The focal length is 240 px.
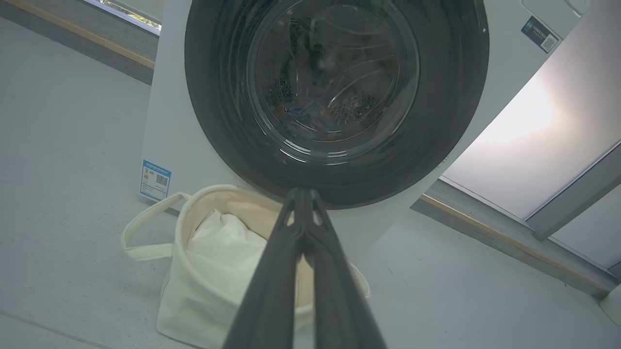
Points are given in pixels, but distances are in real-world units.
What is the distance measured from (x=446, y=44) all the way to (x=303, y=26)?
0.227 m

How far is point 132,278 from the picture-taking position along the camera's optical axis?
1.551 feet

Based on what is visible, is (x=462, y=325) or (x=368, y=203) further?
(x=462, y=325)

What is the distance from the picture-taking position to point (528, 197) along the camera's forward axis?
155.5cm

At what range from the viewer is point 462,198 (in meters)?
1.423

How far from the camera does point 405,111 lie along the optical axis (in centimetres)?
43.0

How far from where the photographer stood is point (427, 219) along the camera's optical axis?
1.236 meters

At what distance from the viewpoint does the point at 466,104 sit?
0.377m

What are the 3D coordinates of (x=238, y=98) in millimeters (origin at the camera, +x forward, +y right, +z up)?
(434, -130, 126)

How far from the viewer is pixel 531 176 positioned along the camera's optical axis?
147.9 centimetres

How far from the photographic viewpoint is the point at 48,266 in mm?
423

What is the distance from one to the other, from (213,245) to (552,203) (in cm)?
211.9

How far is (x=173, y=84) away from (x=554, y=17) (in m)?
0.635

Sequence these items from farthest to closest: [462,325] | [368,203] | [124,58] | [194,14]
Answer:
1. [124,58]
2. [462,325]
3. [368,203]
4. [194,14]

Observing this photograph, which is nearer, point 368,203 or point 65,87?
point 368,203

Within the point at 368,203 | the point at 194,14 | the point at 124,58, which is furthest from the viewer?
the point at 124,58

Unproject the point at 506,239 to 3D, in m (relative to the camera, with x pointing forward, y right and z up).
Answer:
(1.322, 1.133, -0.420)

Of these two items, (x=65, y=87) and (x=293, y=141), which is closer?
(x=293, y=141)

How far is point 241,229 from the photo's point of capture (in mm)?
550

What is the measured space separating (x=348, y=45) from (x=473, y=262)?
120.9cm

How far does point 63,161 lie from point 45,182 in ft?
0.281

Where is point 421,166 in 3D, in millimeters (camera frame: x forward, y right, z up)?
(440, 208, 1)

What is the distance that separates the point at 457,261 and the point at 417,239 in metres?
0.217
